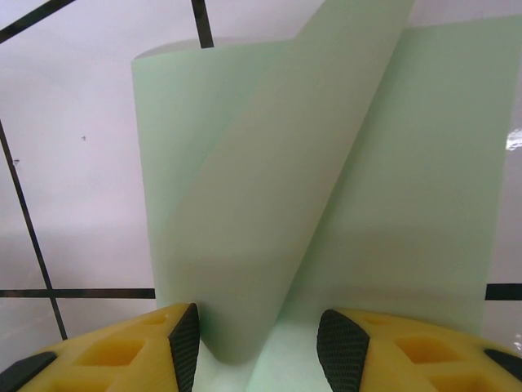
Input: To center the paper at (269, 204) on the gripper's axis, what sideways and vertical motion is required in inches?
Output: right: 0.0 inches, then up: 1.4 inches
